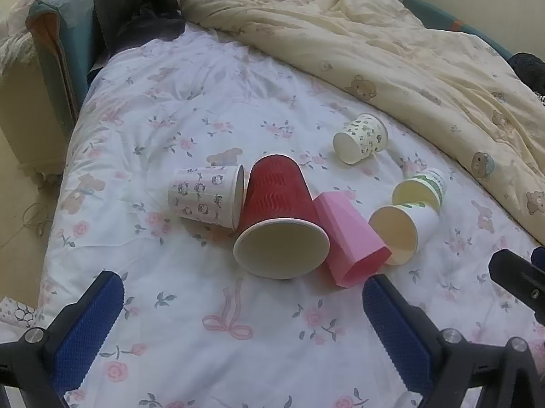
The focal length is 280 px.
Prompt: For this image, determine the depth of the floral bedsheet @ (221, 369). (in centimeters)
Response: 21.2

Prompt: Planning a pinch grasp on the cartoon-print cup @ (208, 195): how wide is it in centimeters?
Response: 7.7

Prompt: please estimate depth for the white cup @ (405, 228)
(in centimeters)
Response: 27.0

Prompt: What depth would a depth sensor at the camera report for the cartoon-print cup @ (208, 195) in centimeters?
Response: 27.8

